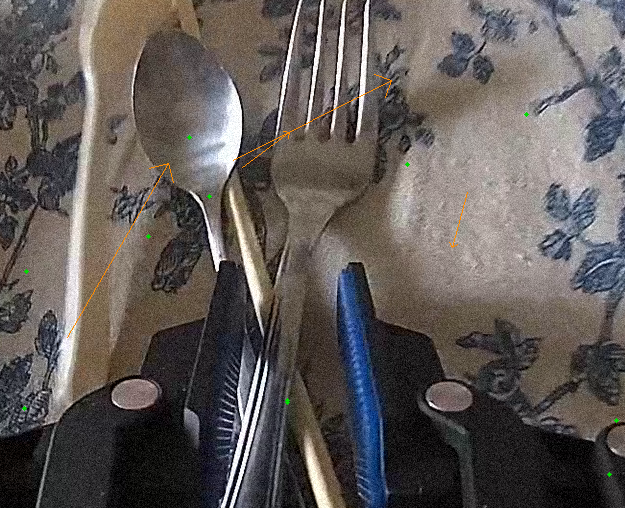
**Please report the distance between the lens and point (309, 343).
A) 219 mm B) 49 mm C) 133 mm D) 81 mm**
C) 133 mm

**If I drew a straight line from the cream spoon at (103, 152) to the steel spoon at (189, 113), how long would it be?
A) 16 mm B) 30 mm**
B) 30 mm

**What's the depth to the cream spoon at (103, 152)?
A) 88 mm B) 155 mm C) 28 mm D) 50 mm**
B) 155 mm

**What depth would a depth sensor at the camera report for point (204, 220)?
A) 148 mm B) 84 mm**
A) 148 mm

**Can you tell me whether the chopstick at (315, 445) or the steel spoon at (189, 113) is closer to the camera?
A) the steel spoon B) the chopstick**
B) the chopstick

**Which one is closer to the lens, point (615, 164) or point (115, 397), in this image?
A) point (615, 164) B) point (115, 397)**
B) point (115, 397)

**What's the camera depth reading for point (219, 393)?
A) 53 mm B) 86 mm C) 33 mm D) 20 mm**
B) 86 mm

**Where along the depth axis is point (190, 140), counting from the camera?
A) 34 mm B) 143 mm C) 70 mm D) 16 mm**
B) 143 mm

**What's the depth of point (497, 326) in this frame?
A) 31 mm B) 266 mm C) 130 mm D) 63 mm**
C) 130 mm

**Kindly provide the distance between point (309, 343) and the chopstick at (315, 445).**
24 mm

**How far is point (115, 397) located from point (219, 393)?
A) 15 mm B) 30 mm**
A) 15 mm

